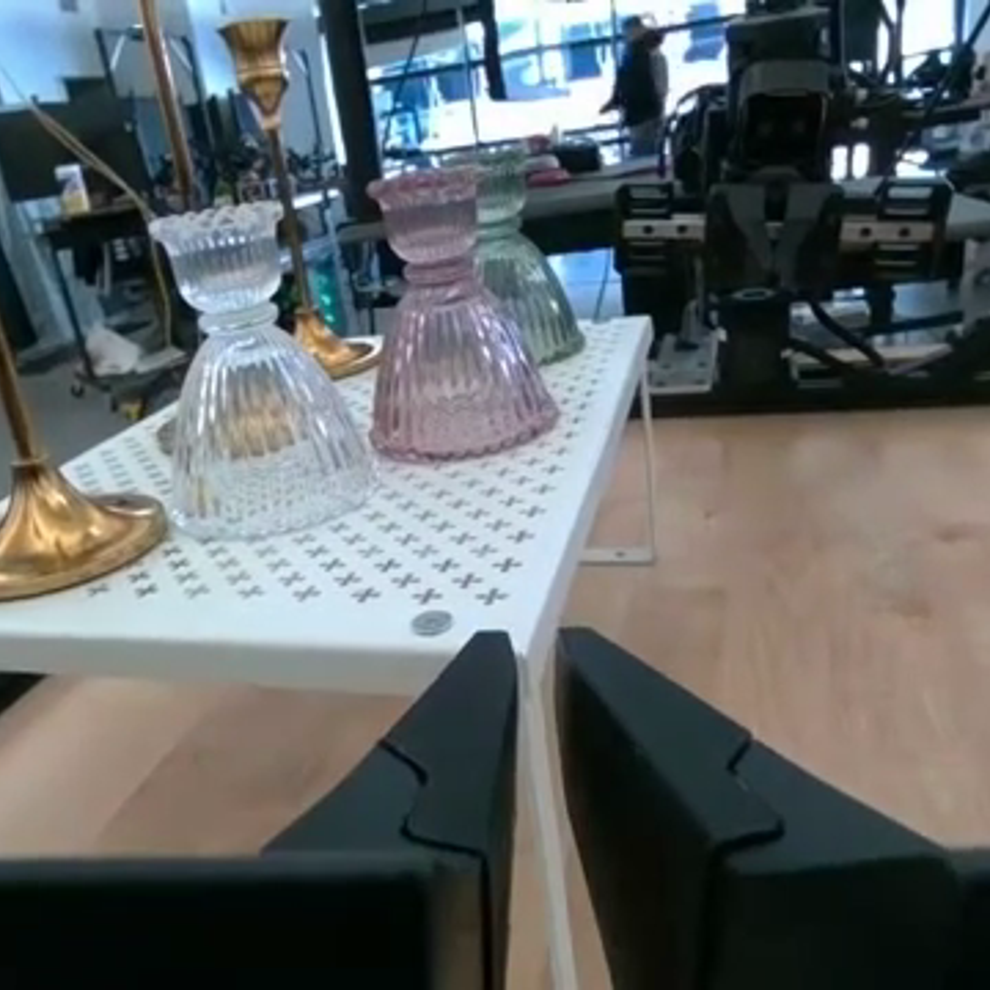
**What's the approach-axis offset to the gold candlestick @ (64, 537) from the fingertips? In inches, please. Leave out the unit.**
5.5

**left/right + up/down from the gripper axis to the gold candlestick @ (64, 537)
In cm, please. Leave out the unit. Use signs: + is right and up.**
[-11.9, -4.0]

